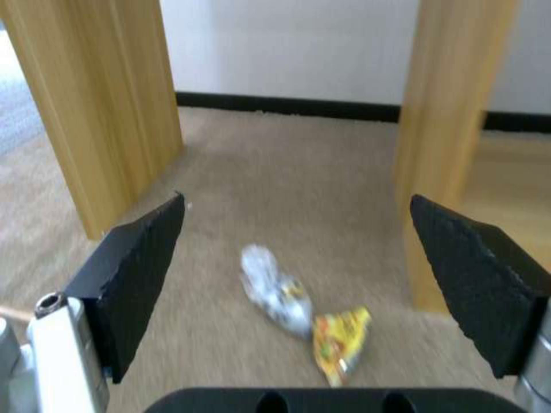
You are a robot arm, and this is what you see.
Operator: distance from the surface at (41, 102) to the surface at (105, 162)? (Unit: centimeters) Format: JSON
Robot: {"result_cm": 17.0}
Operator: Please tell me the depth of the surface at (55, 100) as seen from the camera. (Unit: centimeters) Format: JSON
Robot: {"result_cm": 58.2}
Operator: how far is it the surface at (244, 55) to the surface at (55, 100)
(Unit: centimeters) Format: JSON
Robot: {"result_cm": 64.3}
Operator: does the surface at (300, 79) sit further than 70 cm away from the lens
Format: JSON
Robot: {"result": true}
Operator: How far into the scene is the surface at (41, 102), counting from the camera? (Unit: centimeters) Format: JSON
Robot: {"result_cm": 55.5}
